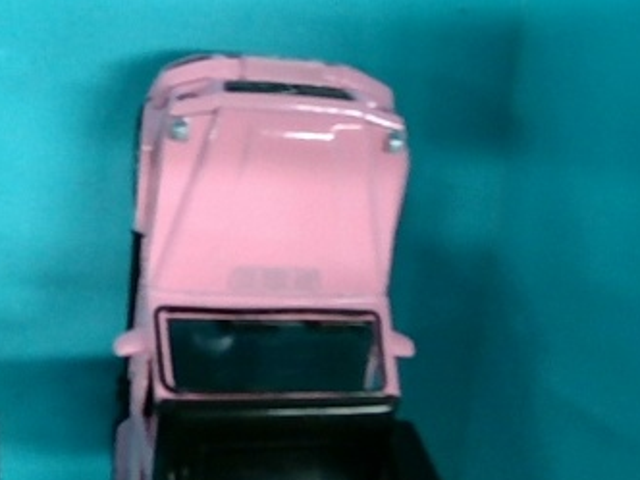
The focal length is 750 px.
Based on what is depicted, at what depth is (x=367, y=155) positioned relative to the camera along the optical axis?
0.137 metres

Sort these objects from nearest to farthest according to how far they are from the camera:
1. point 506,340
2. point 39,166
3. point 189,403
point 189,403, point 39,166, point 506,340

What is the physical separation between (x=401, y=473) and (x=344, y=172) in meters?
0.054

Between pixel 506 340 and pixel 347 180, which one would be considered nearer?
pixel 347 180

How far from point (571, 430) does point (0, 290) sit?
138mm

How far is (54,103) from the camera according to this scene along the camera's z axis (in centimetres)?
15.4

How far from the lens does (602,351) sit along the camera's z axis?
176mm

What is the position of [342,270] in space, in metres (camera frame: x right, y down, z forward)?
(0.004, 0.005, 0.142)

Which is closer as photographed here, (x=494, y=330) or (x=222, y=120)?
(x=222, y=120)

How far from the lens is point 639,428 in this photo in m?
0.168

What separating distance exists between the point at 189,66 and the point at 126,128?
0.028m

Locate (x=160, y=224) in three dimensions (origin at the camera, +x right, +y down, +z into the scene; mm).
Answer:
(-28, -3, 130)

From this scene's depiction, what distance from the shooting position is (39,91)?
0.152 m

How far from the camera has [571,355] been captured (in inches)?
7.27

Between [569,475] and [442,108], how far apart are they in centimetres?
9.2

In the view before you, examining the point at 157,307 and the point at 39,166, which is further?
the point at 39,166

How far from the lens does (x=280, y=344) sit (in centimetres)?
13.4

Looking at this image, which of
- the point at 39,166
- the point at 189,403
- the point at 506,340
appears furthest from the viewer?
the point at 506,340

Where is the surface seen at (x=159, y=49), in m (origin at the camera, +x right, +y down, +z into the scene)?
(-0.035, -0.041, 0.155)

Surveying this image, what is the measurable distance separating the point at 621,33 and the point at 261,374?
0.104 meters

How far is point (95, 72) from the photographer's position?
154mm

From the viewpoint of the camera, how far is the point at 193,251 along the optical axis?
133 millimetres

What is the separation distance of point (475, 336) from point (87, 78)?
127 millimetres
